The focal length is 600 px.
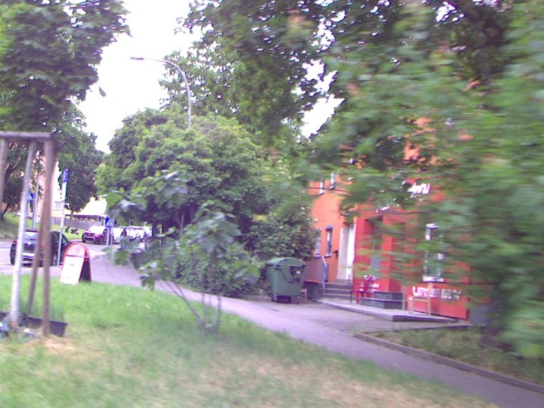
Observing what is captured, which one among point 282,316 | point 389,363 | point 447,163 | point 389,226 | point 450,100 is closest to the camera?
point 450,100

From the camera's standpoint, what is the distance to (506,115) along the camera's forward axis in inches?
136

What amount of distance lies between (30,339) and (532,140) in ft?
17.4

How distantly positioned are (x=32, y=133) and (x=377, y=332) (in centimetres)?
818

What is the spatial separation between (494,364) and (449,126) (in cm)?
783

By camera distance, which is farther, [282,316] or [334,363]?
[282,316]

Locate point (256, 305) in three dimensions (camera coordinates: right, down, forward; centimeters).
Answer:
(-47, 289, 1795)

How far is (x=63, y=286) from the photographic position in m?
12.1

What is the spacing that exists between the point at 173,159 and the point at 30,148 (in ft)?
43.8

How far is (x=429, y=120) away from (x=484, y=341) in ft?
27.9

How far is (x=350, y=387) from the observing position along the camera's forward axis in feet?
23.5

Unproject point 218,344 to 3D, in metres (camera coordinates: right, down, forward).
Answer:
(-0.73, 1.85, 8.12)

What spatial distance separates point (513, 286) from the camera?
2.98 m

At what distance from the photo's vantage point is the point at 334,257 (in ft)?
83.9

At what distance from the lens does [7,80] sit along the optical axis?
22.4 feet

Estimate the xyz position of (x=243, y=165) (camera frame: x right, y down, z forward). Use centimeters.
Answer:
(-100, -124, 2088)

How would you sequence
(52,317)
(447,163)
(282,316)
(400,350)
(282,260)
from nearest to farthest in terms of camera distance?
(447,163) → (52,317) → (400,350) → (282,316) → (282,260)

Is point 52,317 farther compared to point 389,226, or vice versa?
point 52,317

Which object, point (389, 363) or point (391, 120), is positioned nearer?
point (391, 120)

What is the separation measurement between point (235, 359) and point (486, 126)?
4.67 metres

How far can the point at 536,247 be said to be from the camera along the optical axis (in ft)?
12.5

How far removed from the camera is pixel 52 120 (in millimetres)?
6823

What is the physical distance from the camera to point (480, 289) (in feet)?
11.4
